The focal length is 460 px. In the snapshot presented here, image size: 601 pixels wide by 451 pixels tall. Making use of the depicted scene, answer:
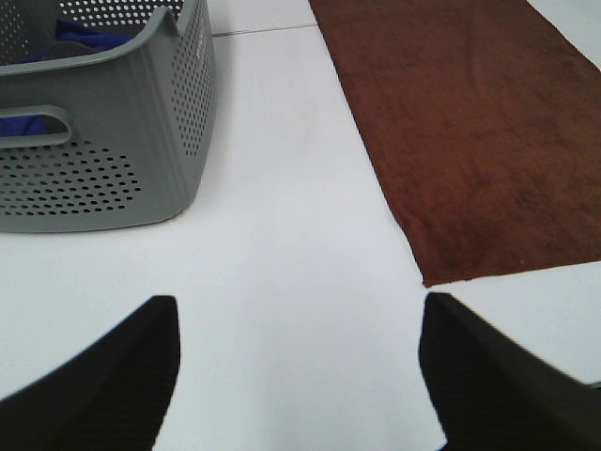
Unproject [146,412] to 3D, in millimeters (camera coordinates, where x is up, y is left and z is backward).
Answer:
(-43, 32, -98)

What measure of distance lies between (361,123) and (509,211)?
0.19 metres

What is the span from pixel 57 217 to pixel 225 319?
7.25 inches

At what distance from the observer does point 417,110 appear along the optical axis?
22.20 inches

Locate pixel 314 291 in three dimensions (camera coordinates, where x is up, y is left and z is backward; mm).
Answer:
(-76, -13, -403)

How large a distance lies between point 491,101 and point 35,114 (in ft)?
1.61

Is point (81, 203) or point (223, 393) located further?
point (81, 203)

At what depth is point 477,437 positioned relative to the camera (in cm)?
9.0

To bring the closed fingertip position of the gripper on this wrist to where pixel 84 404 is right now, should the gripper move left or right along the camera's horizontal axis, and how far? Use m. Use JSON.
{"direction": "left", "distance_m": 0.032}

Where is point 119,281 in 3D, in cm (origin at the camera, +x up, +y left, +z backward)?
(-6.8, 15.9, -41.4)

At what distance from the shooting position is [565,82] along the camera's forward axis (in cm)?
59.5

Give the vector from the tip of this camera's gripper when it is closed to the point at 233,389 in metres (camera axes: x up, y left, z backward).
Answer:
(-0.107, 0.049, -0.230)

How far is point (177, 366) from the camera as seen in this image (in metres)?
0.12

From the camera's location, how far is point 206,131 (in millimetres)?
508

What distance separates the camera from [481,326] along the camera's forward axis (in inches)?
3.88

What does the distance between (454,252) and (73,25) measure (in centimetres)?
55.9

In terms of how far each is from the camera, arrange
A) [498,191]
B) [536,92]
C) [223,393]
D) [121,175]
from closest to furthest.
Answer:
[223,393], [121,175], [498,191], [536,92]

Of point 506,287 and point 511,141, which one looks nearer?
point 506,287

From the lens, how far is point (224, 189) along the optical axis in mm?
485

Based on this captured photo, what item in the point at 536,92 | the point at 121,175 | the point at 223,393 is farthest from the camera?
the point at 536,92

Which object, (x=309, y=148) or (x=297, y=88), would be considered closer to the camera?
(x=309, y=148)

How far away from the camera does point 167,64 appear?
37.3 cm

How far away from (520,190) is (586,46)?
318 millimetres

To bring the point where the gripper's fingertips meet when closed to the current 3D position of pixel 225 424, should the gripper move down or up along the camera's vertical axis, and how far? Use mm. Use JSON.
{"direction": "down", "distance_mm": 125}

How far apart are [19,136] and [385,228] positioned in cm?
31.6

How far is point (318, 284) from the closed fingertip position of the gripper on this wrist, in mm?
291

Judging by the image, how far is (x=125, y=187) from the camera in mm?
404
